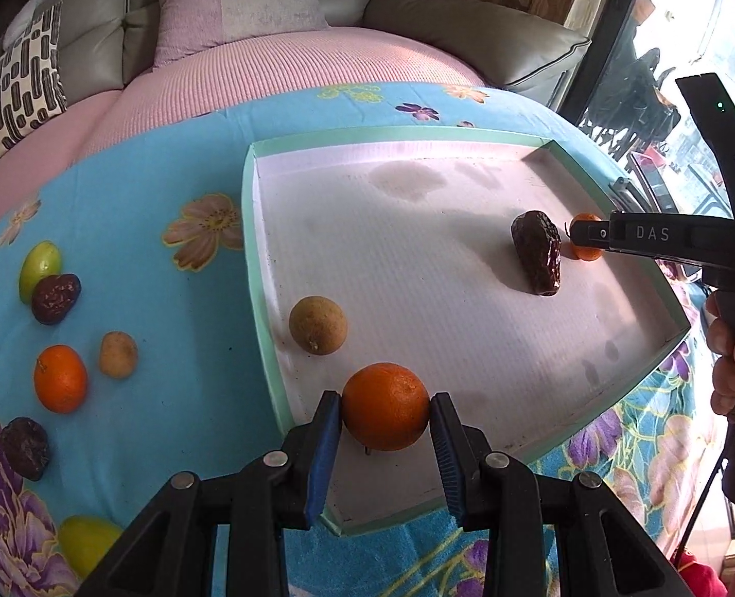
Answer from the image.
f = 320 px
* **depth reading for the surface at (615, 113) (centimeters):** 81.7
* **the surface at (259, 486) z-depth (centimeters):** 6.5
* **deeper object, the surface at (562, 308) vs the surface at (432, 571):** surface at (562, 308)
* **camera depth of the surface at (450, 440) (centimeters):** 8.6
